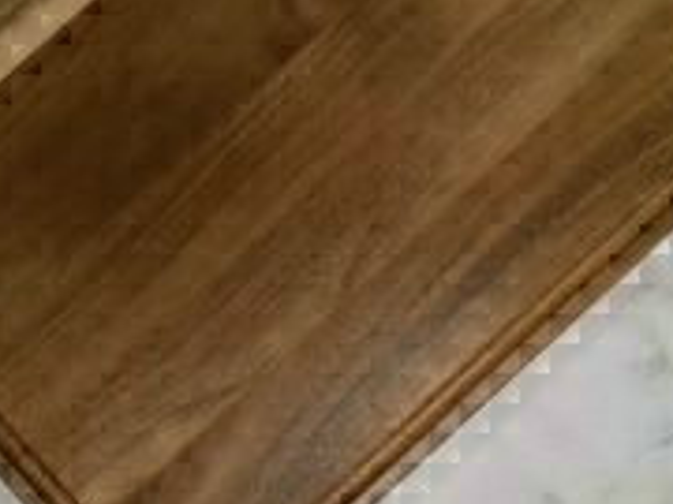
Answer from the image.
**Question:** So how far away from us is the dark walnut cutting board seen at (x=286, y=218) in this picture (millimetres)?
**Answer:** 454

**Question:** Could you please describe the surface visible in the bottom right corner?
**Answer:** It is a pale, whitish surface with faint grey markings, rather like marble.

**Question:** Tell me if the point at (x=435, y=244) is nearer to the camera than 300 mm. Return a boolean.
**Answer:** False

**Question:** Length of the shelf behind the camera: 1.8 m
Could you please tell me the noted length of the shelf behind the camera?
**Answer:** The shelf behind the camera is noted as 1.8 m long.

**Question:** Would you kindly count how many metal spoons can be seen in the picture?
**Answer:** There are no metal spoons to be seen in the picture.

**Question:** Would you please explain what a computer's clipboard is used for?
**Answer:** A clipboard temporarily holds copied or cut data so that it can be pasted elsewhere.

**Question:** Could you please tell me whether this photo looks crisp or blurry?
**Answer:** The photo looks rather blurry, with blocky compression marks along some edges.

